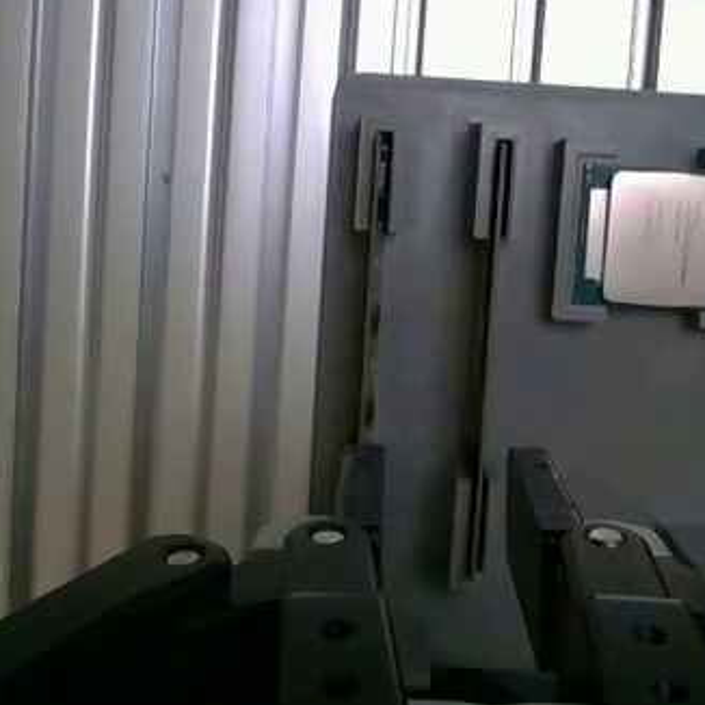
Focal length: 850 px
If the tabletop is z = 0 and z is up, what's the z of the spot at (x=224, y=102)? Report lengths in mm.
Its height is 0 mm.
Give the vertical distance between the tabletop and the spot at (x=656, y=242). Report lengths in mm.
It's 23 mm up.
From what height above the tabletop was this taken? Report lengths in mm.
It's 288 mm up.
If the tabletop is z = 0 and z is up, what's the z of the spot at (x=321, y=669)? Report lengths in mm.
It's 212 mm up.
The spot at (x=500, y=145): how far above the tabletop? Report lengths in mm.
Its height is 36 mm.
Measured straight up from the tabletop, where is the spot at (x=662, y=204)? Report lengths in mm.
It's 23 mm up.
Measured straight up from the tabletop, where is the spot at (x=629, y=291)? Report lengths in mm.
Its height is 22 mm.
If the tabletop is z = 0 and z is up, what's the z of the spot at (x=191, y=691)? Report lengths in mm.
Its height is 193 mm.
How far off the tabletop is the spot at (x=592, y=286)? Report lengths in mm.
It's 20 mm up.
